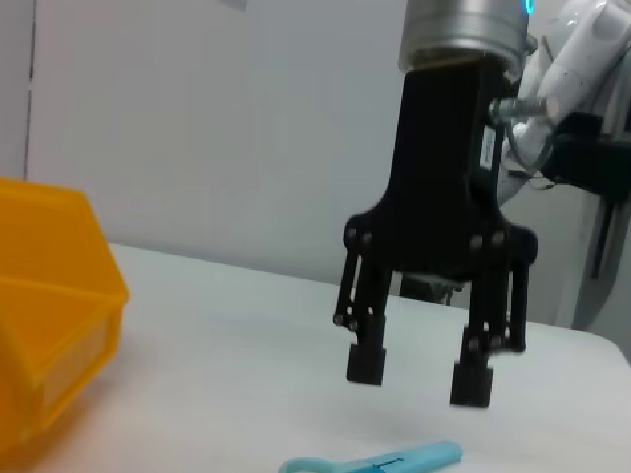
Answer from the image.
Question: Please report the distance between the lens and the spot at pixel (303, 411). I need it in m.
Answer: Estimated at 0.515 meters.

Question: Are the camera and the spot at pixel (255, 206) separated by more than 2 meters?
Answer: No

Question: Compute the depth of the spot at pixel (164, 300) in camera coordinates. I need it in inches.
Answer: 26.5 inches, roughly.

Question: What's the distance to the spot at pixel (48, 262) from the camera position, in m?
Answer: I'd estimate 0.488 meters.

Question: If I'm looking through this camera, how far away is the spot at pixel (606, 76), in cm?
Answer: It's about 183.8 centimeters away.

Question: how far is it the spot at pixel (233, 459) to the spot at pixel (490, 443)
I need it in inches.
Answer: They're about 6.6 inches apart.

